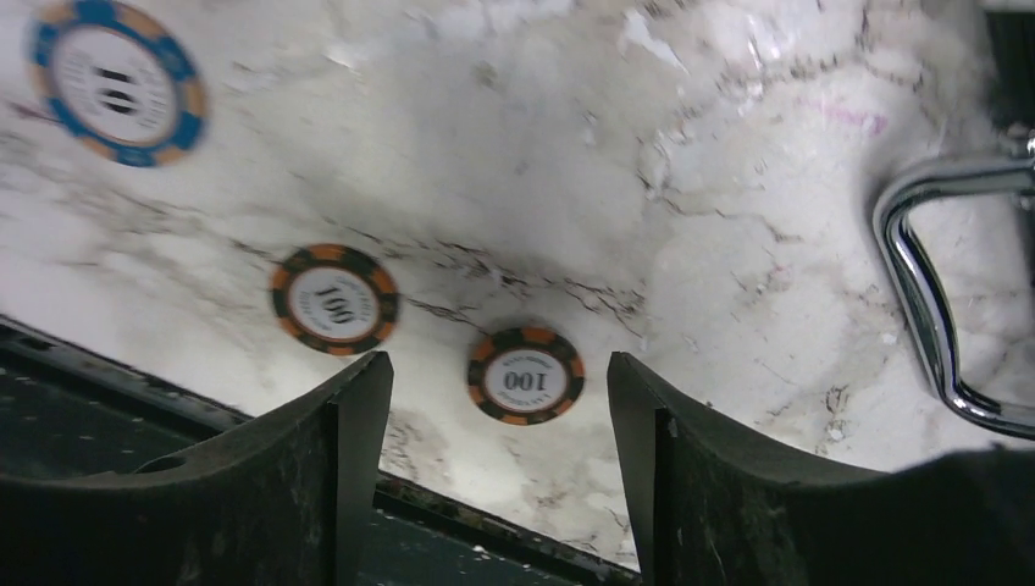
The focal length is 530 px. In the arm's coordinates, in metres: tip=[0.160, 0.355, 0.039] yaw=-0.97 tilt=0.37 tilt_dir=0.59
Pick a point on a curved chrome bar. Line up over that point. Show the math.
Curved chrome bar: pixel (979, 176)
Going straight down, the gripper lands at: (504, 317)
Gap right in the image ~ 0.113 m
Gap up in the image ~ 0.053 m
Image right, in the arm's axes = (cos(yaw), sin(yaw)) = (cos(-0.97), sin(-0.97)) = (0.565, -0.825)
Image up, in the arm's axes = (-sin(yaw), cos(yaw)) = (0.825, 0.565)
Move = gap right * image right + gap up * image up = 0.113 * (0.565, -0.825) + 0.053 * (0.825, 0.565) = (0.108, -0.063) m
Target = tip + move = (0.160, 0.355) + (0.108, -0.063) = (0.268, 0.292) m
Length of the move = sqrt(0.108**2 + (-0.063)**2) = 0.125 m
Lined up before the move (within 0.02 m)? 0.125 >= 0.02, so no
